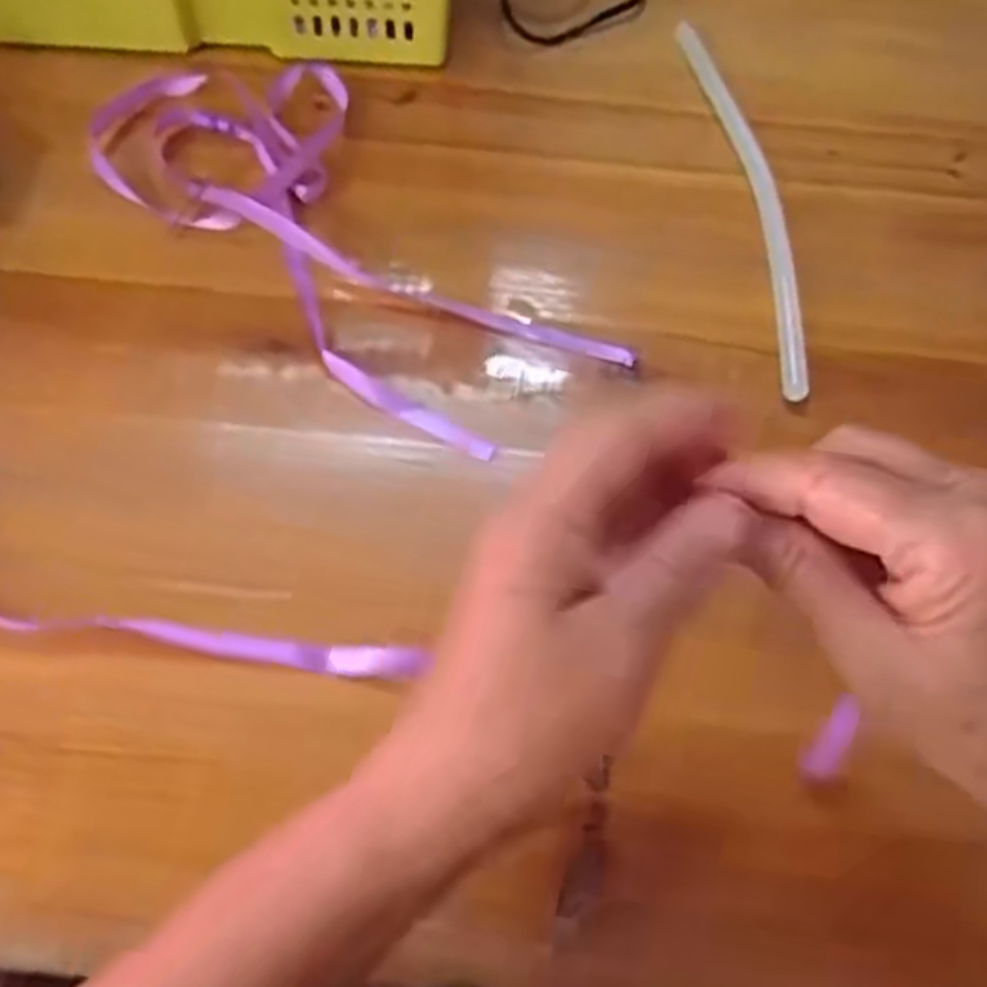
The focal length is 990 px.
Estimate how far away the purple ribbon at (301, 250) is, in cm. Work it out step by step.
Edge pixels: (98, 111), (498, 453)
Actual span ~ 26.9 cm
Span in pixels = sqrt((498 - 98)**2 + (453 - 111)**2) = 526 px
Depth = focal length * actual span / span in pixels = 990 * 26.9 / 526 = 50.6 cm
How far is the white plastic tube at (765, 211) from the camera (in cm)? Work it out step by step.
Edge pixels: (685, 20), (801, 404)
Actual span ~ 21.8 cm
Span in pixels = sqrt((801 - 685)**2 + (404 - 20)**2) = 401 px
Depth = focal length * actual span / span in pixels = 990 * 21.8 / 401 = 53.8 cm
